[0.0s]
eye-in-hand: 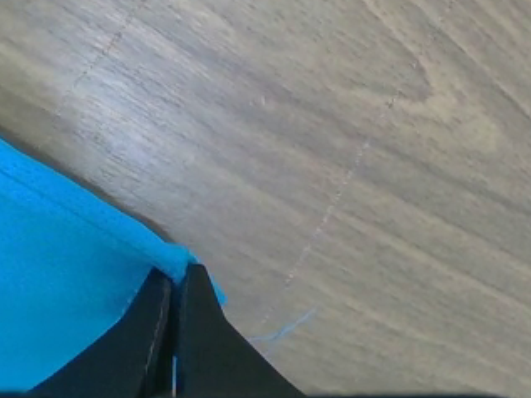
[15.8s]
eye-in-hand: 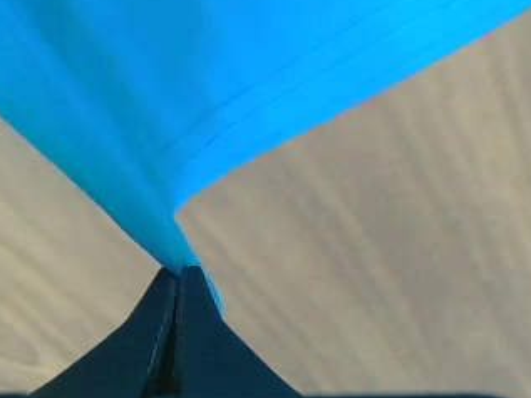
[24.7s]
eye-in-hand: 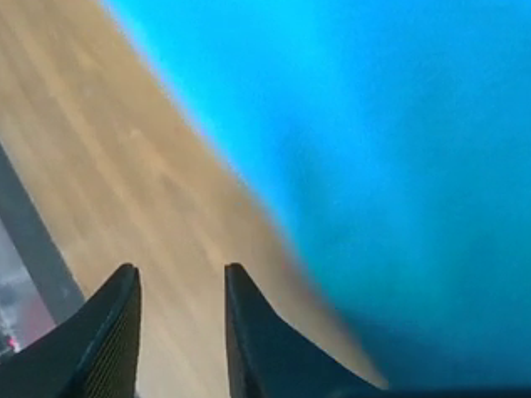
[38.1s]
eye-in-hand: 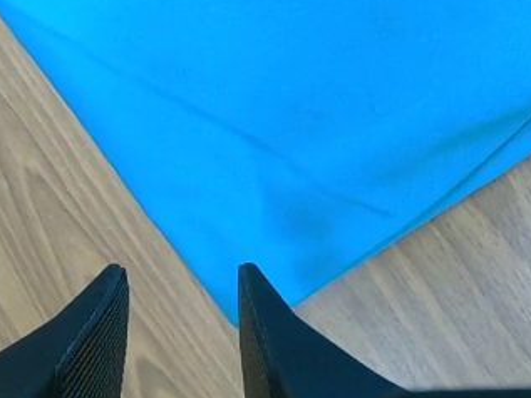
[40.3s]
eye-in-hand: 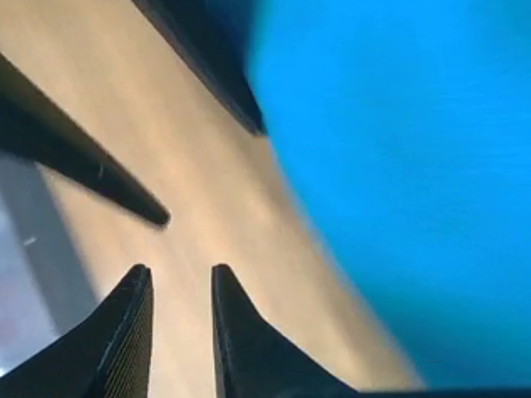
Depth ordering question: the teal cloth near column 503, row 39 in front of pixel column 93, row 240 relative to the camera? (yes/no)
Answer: Yes
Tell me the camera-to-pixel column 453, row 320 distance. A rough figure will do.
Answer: Approximately 0.14 m
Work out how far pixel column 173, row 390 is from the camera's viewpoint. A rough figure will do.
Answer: Approximately 0.30 m
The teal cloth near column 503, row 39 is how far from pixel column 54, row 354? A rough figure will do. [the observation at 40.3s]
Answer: Approximately 0.09 m
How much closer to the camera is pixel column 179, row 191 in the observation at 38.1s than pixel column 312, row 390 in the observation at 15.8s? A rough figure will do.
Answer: 0.08 m
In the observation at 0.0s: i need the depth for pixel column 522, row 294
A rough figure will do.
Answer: Approximately 0.21 m
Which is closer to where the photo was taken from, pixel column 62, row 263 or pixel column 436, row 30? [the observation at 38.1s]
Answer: Pixel column 436, row 30
